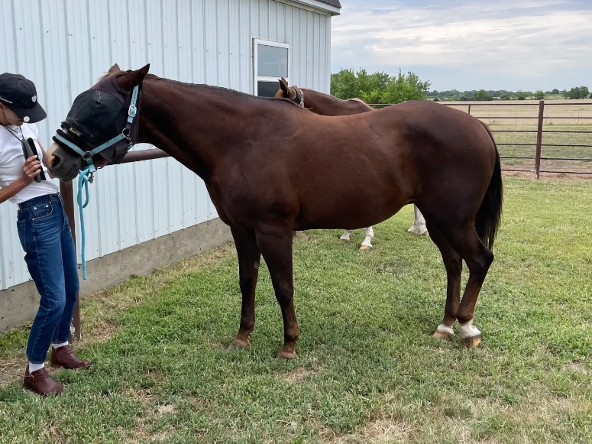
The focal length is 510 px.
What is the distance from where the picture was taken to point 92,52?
14.5 feet

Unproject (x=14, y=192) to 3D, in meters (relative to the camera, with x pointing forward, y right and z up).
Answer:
(2.57, -1.45, 0.15)

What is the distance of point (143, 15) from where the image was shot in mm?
4953

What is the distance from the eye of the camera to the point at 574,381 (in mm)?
3263

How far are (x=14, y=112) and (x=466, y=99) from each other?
45.6 metres

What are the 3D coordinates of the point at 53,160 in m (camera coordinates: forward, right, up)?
(2.68, -1.30, 0.33)

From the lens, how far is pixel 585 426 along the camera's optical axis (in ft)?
9.17

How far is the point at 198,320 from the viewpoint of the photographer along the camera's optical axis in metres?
4.15

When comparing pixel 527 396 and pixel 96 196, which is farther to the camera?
pixel 96 196

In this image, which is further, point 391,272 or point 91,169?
point 391,272

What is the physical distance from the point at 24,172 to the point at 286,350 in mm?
2006

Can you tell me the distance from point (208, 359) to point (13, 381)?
120 cm

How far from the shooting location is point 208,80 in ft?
19.7

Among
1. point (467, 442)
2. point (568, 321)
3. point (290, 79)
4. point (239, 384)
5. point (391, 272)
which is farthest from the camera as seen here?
point (290, 79)

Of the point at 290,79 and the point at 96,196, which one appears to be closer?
the point at 96,196

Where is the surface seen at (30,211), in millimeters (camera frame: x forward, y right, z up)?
(2741, -1450, 59)

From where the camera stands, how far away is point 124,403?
288 cm

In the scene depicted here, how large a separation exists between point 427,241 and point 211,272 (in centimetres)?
296

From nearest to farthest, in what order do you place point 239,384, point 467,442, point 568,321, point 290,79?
point 467,442, point 239,384, point 568,321, point 290,79

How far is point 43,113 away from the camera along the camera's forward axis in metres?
2.74

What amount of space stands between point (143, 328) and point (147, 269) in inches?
60.8

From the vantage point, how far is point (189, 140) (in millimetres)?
3212

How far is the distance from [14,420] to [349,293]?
2.95 m
